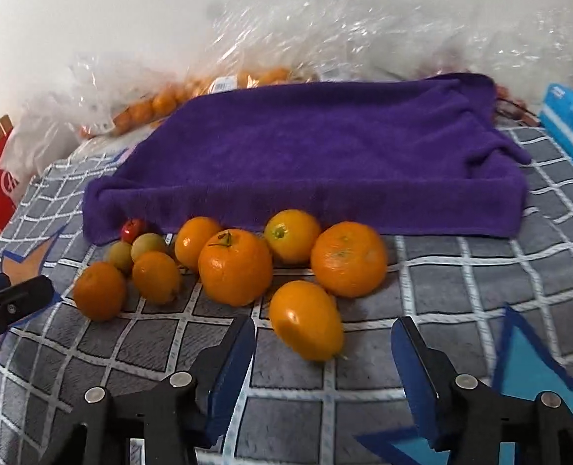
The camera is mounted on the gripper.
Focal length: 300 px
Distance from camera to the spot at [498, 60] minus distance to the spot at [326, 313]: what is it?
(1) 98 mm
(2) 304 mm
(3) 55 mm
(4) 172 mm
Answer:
4
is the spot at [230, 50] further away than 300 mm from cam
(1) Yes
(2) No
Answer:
1
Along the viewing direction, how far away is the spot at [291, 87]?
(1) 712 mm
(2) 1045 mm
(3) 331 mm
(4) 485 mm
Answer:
3
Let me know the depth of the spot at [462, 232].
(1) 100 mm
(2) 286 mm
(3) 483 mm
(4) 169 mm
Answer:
4
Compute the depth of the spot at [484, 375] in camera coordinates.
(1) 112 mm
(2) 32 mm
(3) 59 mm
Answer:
1
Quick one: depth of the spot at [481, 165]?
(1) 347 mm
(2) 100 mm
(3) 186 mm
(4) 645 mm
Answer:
3
